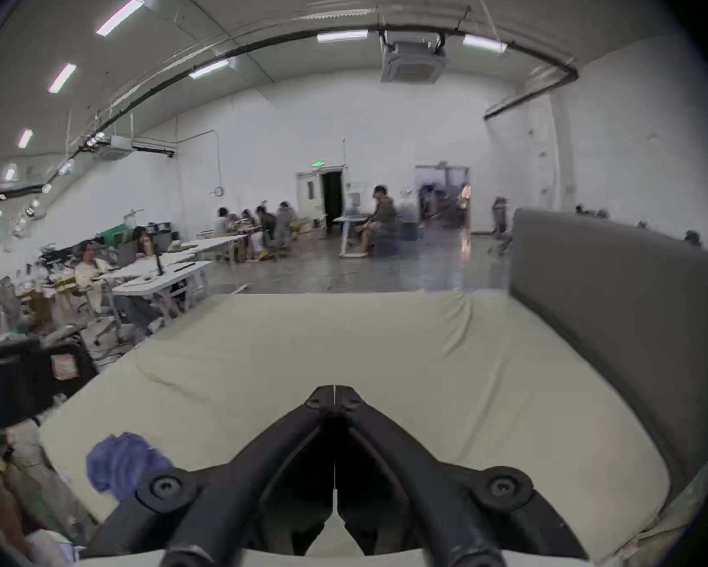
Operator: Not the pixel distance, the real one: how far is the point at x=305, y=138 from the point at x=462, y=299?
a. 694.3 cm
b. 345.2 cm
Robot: a.
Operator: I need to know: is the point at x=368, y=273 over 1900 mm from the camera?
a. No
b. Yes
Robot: b.
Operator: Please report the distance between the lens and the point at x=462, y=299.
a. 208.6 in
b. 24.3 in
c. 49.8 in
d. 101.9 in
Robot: c.
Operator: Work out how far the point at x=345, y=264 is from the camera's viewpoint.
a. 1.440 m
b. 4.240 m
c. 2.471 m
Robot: b.
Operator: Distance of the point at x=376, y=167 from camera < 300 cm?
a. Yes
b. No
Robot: b.
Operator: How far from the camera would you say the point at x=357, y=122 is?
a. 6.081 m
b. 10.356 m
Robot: a.
